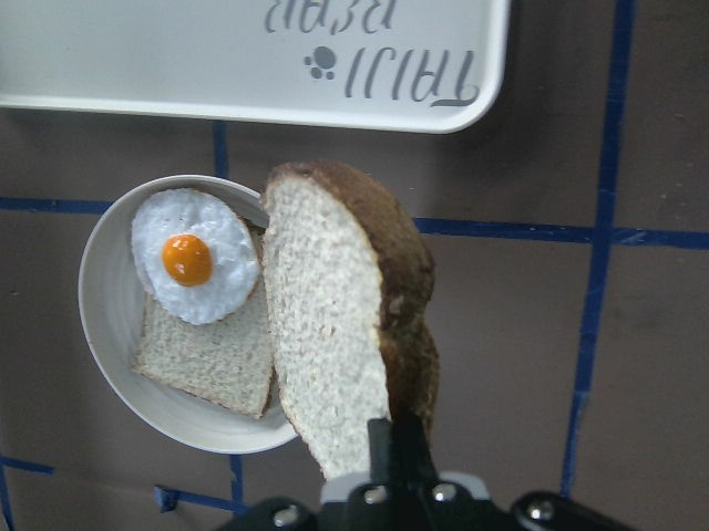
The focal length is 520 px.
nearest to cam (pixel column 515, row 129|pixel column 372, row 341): pixel column 372, row 341
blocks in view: no
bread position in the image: column 326, row 333
